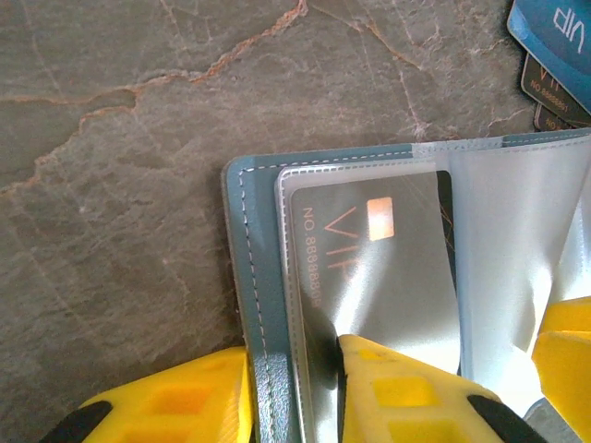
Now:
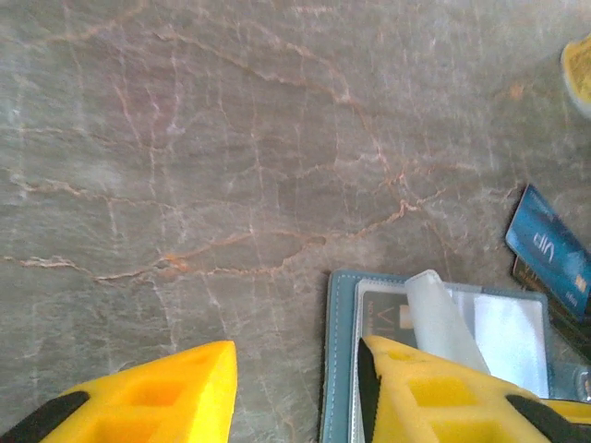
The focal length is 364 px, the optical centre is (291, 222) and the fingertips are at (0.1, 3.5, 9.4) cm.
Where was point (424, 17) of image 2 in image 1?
out of view
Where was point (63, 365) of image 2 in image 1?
out of view
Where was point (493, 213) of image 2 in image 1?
out of view
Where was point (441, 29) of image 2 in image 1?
out of view
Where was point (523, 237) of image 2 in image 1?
[535, 20]
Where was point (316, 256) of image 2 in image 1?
[118, 134]
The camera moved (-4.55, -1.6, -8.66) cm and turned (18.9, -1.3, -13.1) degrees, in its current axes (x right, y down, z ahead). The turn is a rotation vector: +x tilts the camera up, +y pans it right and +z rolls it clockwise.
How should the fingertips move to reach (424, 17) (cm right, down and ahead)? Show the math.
Match in image 1: out of view, so can't triangulate
Depth by eye ≈ 23.8 cm
Right of the camera ≈ 8.8 cm
Down from the camera ≈ -13.6 cm
Offset = (right, down, depth) - fingertips = (8.8, -13.6, 23.8) - (0.1, 3.5, 9.4) = (8.7, -17.1, 14.4) cm
Between the fingers? no
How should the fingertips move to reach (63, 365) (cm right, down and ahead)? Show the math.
Match in image 1: out of view, so can't triangulate
Depth by eye ≈ 12.1 cm
Right of the camera = (x - centre x) · depth / focal length = (63 - 291) · 12.1 / 364 = -7.6 cm
Down from the camera = (y - centre y) · depth / focal length = (365 - 222) · 12.1 / 364 = 4.8 cm
Offset = (right, down, depth) - fingertips = (-7.6, 4.8, 12.1) - (0.1, 3.5, 9.4) = (-7.7, 1.3, 2.7) cm
Between the fingers? no
